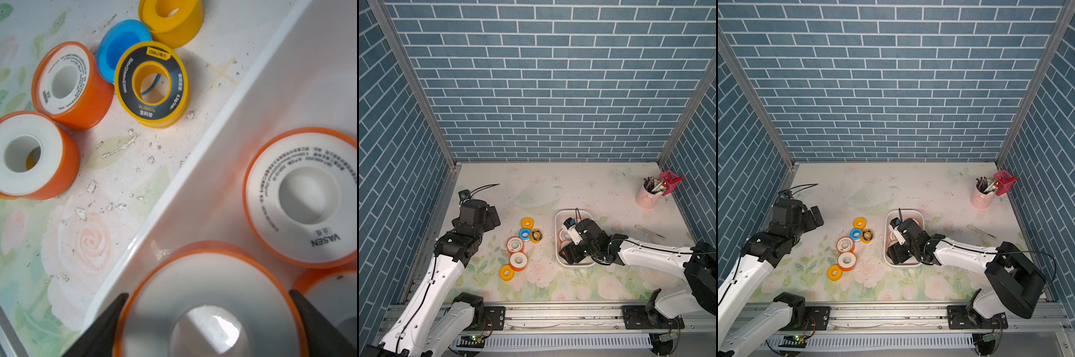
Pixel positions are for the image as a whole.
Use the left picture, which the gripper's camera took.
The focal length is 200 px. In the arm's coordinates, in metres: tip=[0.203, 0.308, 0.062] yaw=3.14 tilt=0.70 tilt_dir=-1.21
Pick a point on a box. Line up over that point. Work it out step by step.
Box: pixel (316, 62)
Going straight down, the gripper lands at: (204, 300)
Gap right in the image ≈ 0.065 m
Gap up in the image ≈ 0.126 m
Image right, in the arm's axes = (cos(yaw), sin(yaw)) = (cos(3.14), sin(3.14)) = (-1.000, 0.002)
Image up, in the arm's axes = (-sin(yaw), cos(yaw)) = (-0.002, -1.000)
Move = gap right × image right + gap up × image up = 0.065 × (-1.000, 0.002) + 0.126 × (-0.002, -1.000) = (-0.065, -0.126) m
Target = tip + move = (0.203, 0.308) + (-0.065, -0.126) = (0.138, 0.182) m
Distance to move = √((-0.065)² + (-0.126)²) = 0.142 m
Lined up before moving (within 0.02 m)? 0.142 ≥ 0.02, so no
